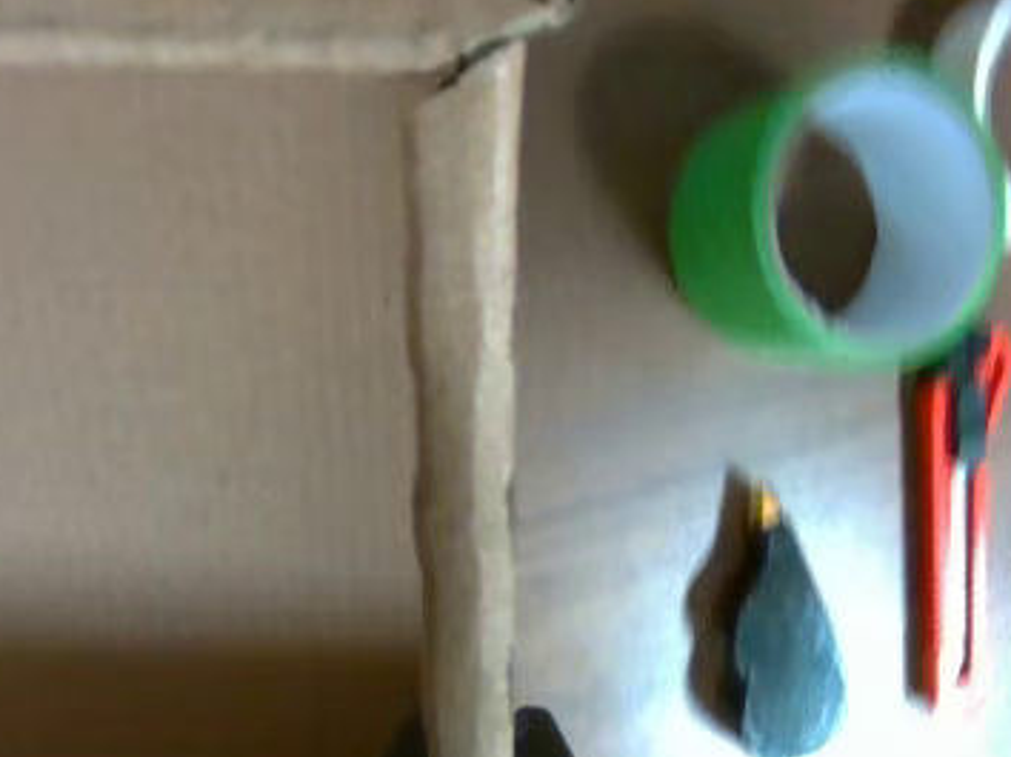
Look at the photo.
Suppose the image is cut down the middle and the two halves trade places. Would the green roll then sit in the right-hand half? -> no
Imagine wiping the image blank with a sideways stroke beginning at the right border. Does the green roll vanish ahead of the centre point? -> yes
